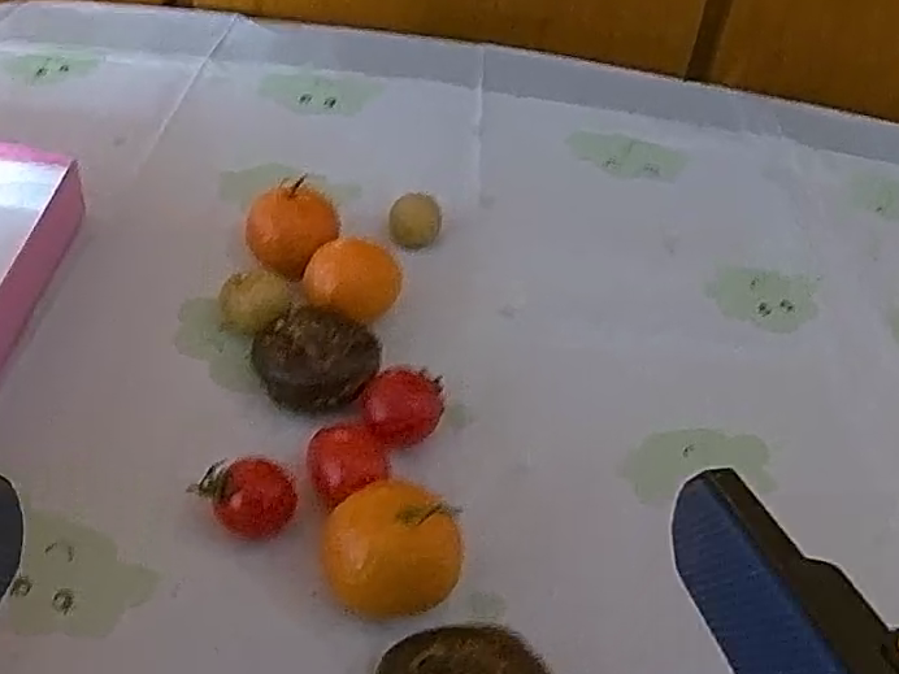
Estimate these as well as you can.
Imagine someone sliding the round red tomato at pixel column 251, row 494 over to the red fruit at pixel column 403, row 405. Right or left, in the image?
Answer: right
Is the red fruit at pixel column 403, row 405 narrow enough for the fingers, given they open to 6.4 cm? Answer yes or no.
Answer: yes
